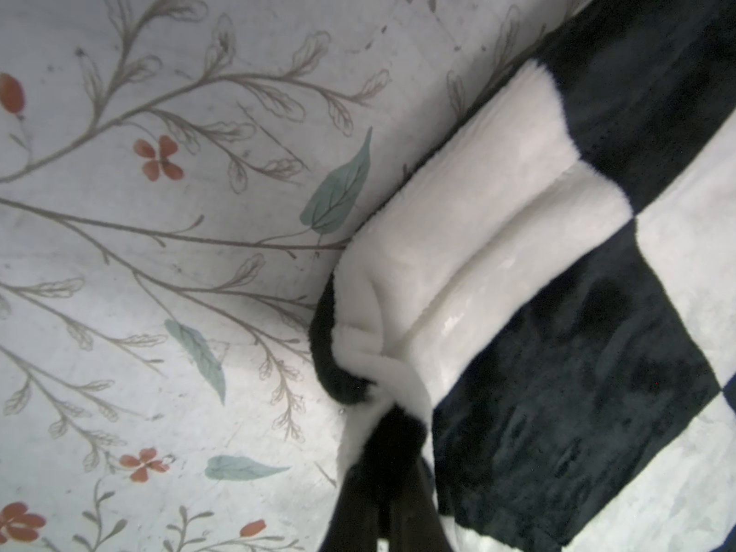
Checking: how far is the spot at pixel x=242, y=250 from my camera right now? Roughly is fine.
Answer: 10 centimeters
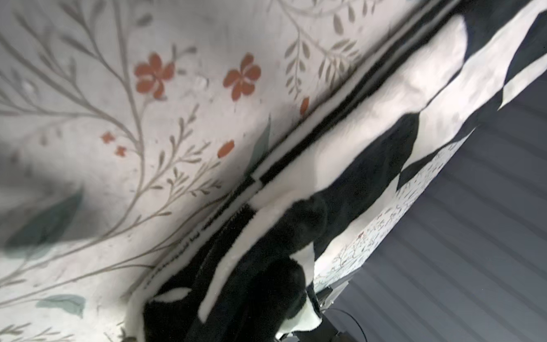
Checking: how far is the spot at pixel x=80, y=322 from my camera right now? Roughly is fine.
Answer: 11 centimeters
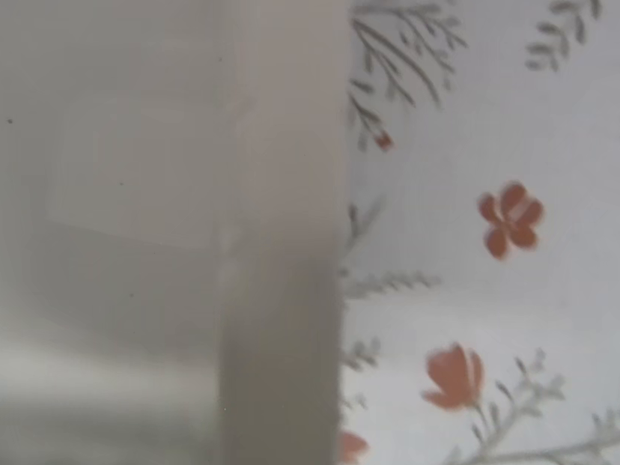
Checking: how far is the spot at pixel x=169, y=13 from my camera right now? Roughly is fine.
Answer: 12 centimeters
